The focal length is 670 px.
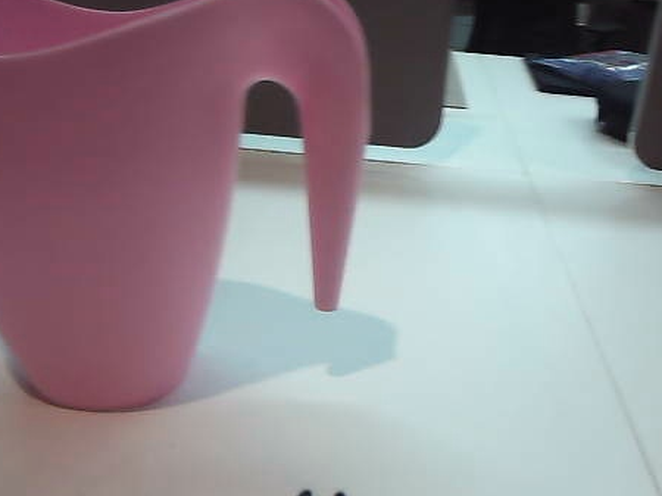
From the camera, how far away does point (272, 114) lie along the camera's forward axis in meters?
0.711

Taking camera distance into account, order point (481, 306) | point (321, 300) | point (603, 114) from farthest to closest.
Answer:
point (603, 114) → point (481, 306) → point (321, 300)

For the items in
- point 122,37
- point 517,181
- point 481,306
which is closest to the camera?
point 122,37

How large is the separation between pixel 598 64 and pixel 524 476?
96.3 centimetres

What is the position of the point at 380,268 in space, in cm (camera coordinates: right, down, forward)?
(3.8, 1.6, 50.9)

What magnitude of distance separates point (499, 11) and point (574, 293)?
2.447 m

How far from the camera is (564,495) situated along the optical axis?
311 mm

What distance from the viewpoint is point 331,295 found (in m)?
0.351

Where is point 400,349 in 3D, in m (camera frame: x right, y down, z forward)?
(0.044, 0.064, 0.415)

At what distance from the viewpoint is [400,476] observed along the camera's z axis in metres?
0.320

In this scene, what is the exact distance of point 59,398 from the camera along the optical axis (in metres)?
0.353

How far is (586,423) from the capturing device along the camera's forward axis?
0.358 m

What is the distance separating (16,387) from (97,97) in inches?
7.47

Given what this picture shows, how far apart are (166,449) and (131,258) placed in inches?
3.87

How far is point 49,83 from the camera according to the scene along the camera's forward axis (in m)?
0.255

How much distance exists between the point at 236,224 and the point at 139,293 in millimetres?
257

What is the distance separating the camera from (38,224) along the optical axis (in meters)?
0.287

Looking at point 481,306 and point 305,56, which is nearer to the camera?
point 305,56

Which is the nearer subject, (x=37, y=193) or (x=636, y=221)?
(x=37, y=193)

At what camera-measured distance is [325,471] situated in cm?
32.1

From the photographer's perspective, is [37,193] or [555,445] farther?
[555,445]

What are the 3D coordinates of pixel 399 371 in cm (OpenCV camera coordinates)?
(4.1, 7.4, 39.4)
